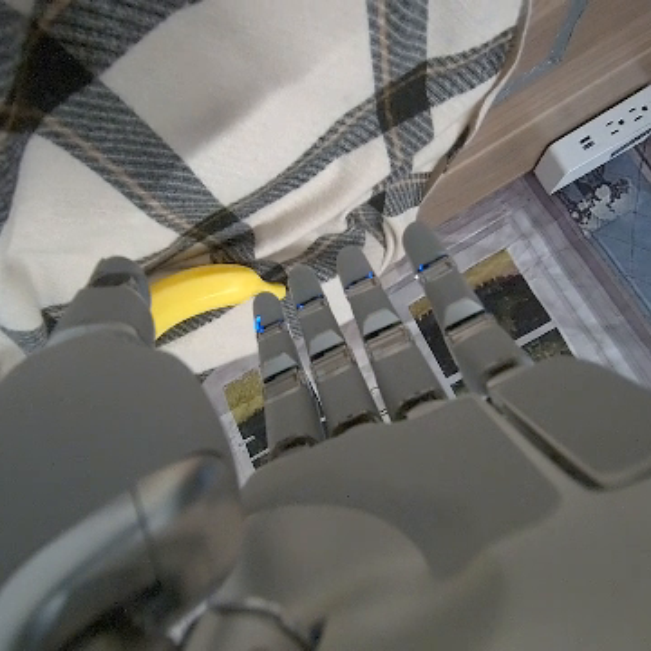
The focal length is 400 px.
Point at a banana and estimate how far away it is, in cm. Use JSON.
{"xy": [207, 288], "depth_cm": 33.5}
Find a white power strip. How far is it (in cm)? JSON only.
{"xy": [633, 118], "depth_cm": 51.7}
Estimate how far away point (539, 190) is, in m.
0.612
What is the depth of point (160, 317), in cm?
34.4
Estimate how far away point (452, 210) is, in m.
0.606
